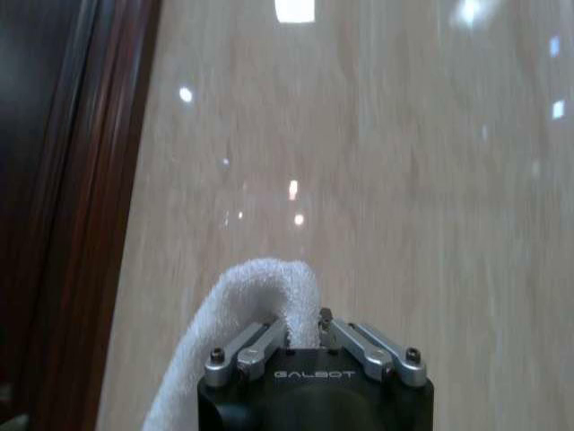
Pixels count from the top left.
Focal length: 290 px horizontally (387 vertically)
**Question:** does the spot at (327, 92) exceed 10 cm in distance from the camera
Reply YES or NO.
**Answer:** YES.

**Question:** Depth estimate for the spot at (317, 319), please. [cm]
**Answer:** About 19 cm.

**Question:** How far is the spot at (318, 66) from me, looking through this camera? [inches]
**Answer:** About 14 in.

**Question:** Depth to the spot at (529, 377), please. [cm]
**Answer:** About 29 cm.

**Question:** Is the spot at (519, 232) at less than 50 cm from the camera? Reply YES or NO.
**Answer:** YES.

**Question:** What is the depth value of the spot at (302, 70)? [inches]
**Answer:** About 14 in.

